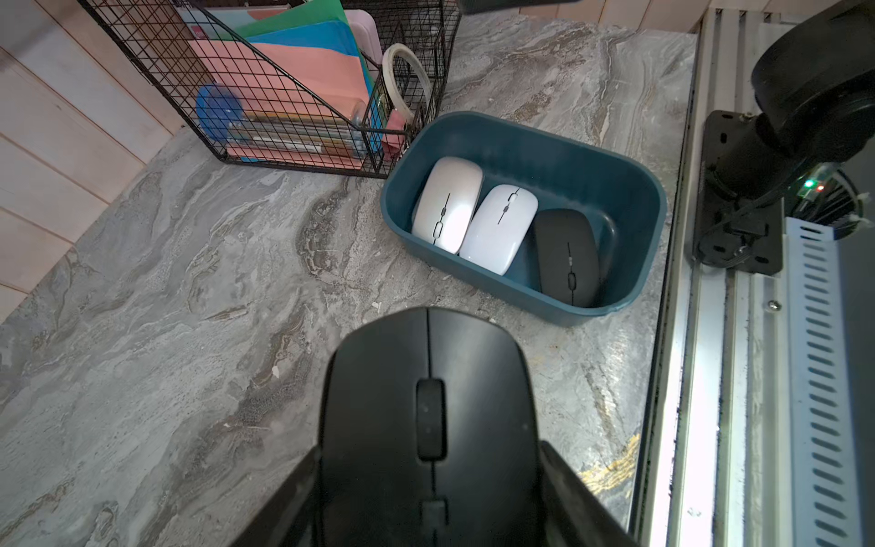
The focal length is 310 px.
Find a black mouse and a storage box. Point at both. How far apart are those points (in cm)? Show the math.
Black mouse: pixel (563, 230), depth ≈ 31.1 cm
Storage box: pixel (581, 177), depth ≈ 32.6 cm
Gap across the image ≈ 6.1 cm
Depth gap = 32.6 - 31.1 = 1.5 cm
Distance = sqrt(gap across the image^2 + depth gap^2) = sqrt(6.1^2 + 1.5^2) = 6.3 cm
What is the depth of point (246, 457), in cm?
28.1
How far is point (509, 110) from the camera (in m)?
0.42
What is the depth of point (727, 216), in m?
0.31
